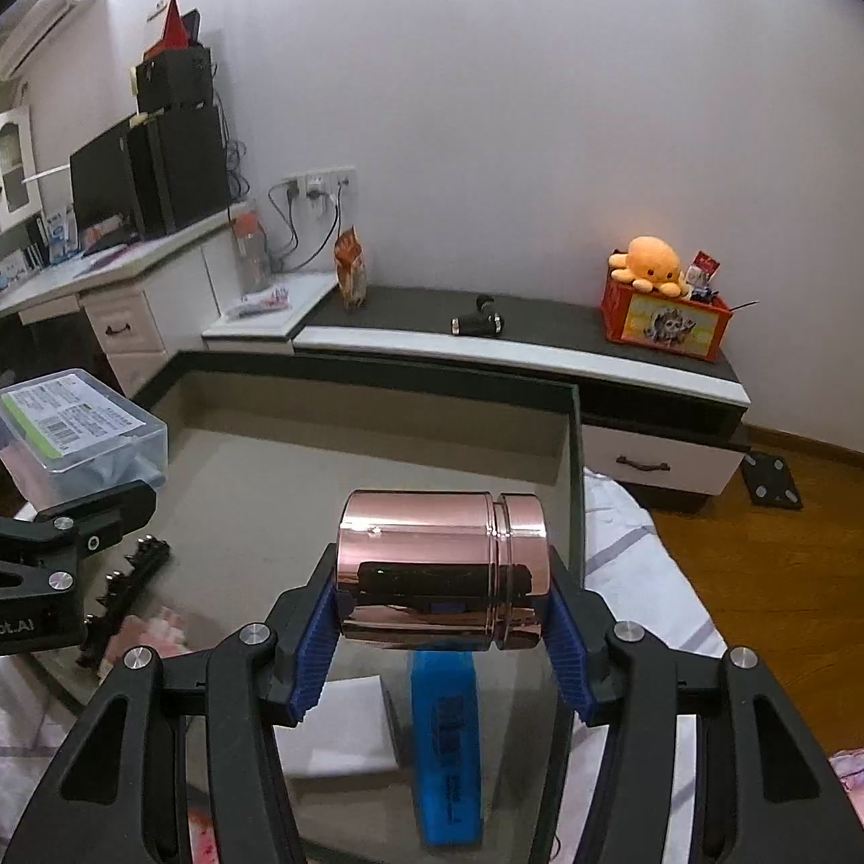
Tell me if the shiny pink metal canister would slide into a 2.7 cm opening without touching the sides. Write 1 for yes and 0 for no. 0
